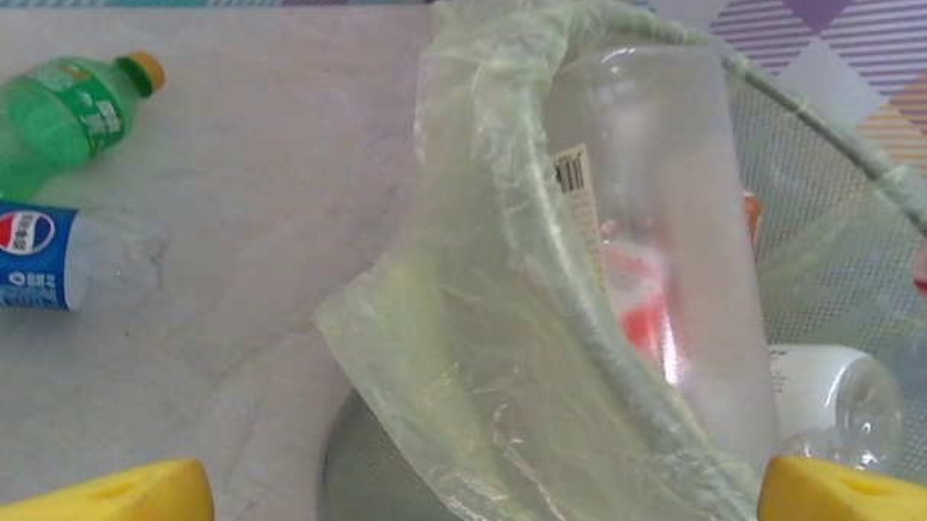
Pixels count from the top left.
[request] sideways offset the blue label vs gripper
[reply] Left: 23.2 centimetres
[request] State the lateral offset of the green bottle with respect to the gripper tips.
[reply] Left: 25.2 centimetres
[request] what depth is the blue label at
[reply] Around 31.0 centimetres
